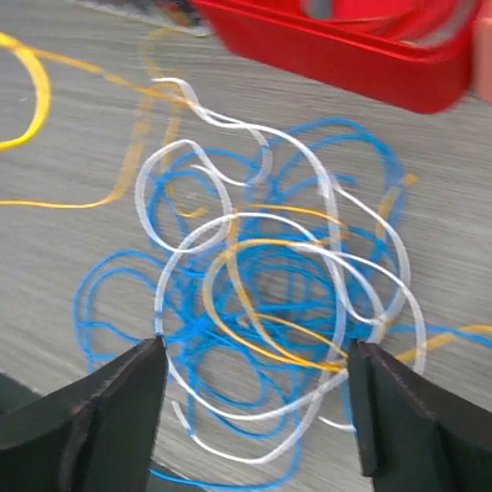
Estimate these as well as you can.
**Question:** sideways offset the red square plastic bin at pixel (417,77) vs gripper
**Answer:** Right by 0.081 m.

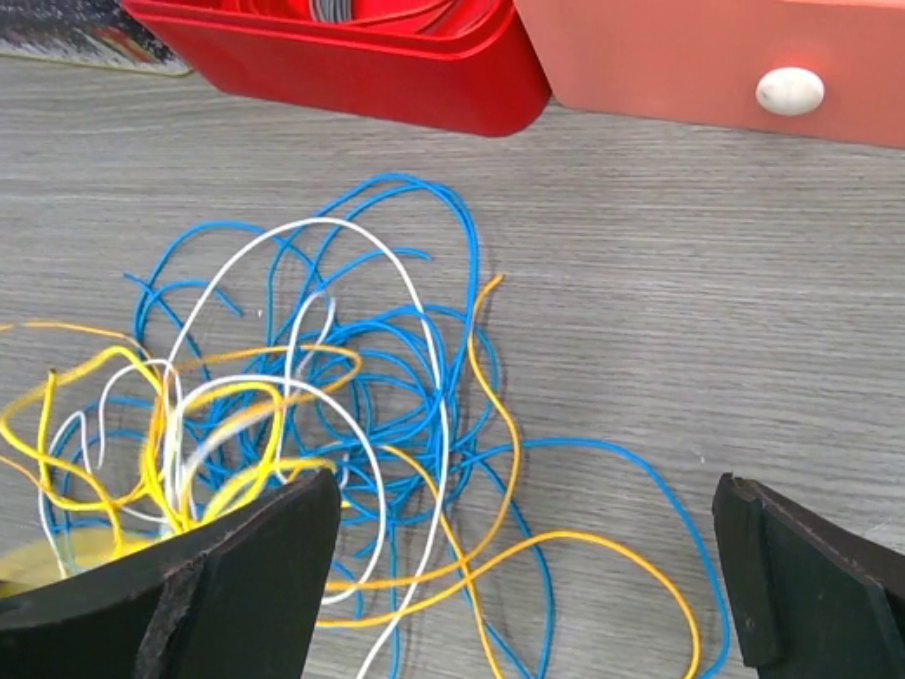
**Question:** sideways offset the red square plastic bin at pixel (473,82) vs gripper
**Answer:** Left by 0.023 m.

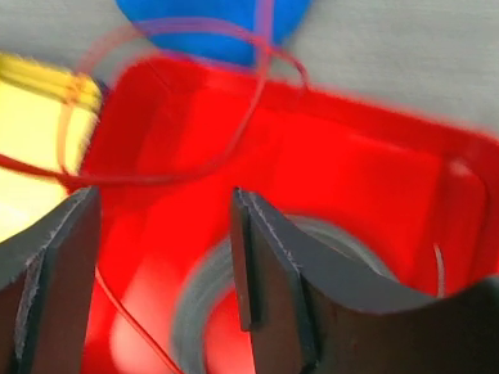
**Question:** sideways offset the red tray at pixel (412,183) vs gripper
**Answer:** Right by 0.120 m.

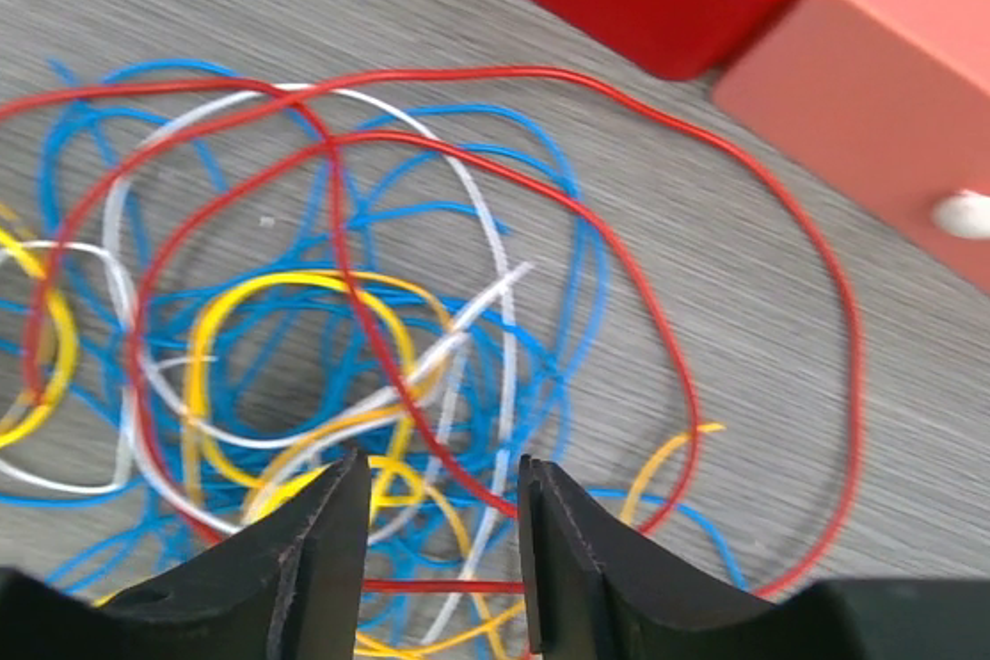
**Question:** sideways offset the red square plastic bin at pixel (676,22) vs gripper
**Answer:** Right by 0.071 m.

